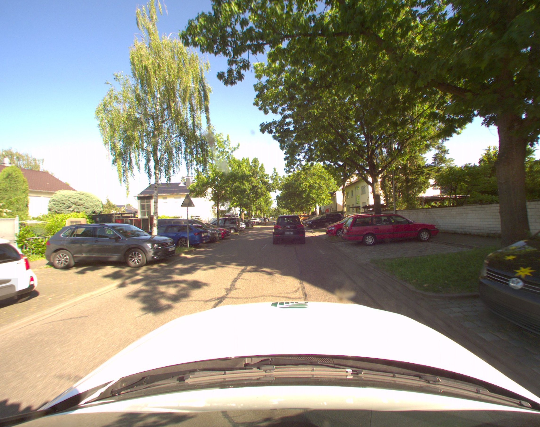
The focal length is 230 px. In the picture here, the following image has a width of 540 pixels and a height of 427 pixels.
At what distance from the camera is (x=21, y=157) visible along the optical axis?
3361cm

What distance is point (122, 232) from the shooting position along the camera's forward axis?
34.5 feet

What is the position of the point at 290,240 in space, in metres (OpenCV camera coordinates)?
(1.13, 1.43, 11.97)

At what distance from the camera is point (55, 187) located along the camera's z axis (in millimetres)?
29171

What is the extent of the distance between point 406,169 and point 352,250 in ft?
35.1

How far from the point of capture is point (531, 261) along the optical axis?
2.48 metres

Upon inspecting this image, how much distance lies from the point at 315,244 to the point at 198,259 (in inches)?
249

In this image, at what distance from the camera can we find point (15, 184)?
59.7 feet

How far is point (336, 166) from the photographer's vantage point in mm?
22792

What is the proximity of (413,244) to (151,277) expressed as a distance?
10.5m

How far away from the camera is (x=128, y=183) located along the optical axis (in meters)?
11.4

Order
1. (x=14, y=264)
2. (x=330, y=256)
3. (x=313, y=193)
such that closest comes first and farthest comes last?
(x=14, y=264), (x=330, y=256), (x=313, y=193)

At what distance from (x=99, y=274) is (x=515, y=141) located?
12.9m

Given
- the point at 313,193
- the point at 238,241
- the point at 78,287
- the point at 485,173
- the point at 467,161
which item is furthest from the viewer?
the point at 313,193

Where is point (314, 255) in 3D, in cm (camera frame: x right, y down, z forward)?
(188, 168, 920)

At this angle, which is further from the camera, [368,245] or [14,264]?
[368,245]

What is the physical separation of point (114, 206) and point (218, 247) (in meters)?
27.2

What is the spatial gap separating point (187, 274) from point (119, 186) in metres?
7.76

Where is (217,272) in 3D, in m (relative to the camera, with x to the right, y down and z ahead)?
(-1.58, 1.78, 7.12)

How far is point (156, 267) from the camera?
9.27m

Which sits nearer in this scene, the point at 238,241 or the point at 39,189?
the point at 238,241

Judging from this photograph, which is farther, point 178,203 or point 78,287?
point 178,203

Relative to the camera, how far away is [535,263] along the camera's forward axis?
245 centimetres
